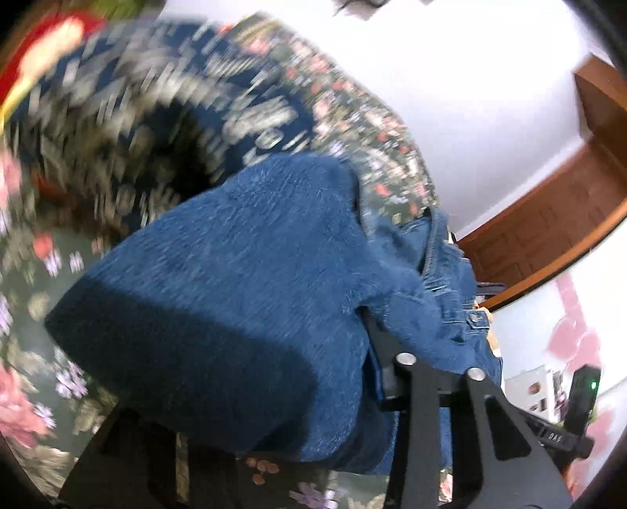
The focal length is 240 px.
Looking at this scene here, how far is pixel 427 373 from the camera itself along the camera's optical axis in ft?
0.212

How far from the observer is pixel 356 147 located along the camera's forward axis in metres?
0.327

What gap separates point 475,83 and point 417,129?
0.540 meters

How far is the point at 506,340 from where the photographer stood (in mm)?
887

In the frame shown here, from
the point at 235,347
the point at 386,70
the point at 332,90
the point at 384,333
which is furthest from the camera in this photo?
the point at 386,70

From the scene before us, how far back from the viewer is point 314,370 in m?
0.069

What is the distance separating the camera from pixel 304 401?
6.4 cm

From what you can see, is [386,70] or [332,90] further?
[386,70]

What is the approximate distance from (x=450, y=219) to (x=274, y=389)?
2331 mm

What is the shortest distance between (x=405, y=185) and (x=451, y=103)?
4.336ft

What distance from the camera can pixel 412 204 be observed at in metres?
0.328

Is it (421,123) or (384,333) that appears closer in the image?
(384,333)

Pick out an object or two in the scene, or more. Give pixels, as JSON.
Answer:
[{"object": "wooden door", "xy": [549, 219]}, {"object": "navy patterned garment", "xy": [165, 118]}]

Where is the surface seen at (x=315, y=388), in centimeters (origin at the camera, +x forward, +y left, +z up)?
(6.7, 0.0, -4.2)

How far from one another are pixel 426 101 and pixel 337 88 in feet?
3.366

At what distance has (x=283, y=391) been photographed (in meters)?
0.062

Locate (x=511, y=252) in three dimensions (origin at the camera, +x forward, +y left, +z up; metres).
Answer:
(1.461, -1.594, 0.011)

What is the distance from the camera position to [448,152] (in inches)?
55.46
